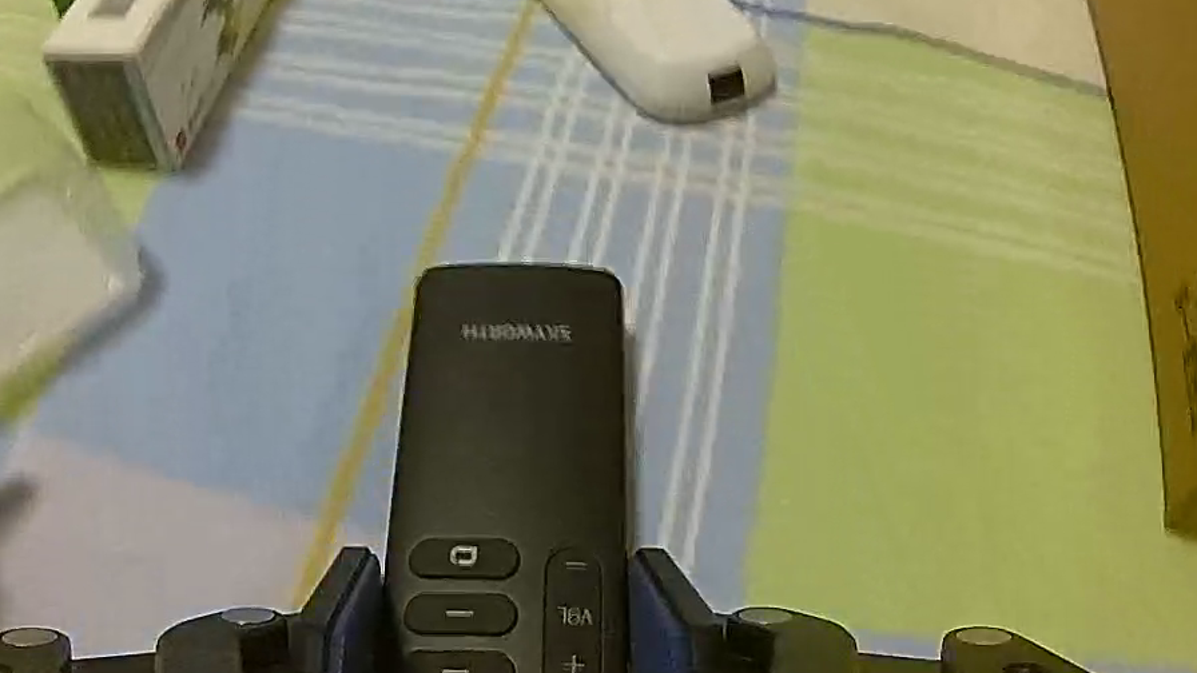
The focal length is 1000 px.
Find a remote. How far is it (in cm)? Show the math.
Pixel: (504, 661)
Edge pixels: (388, 554), (623, 562)
Size in the image = sqrt((623 - 388)^2 + (562 - 554)^2) = 235 px
Physical size ≈ 3.4 cm
Distance from the camera = focal length * physical size / size in the image = 1000 * 3.4 / 235 = 14.5 cm
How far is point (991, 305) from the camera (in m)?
0.205
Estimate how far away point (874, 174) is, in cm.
22.8
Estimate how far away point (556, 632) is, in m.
0.135
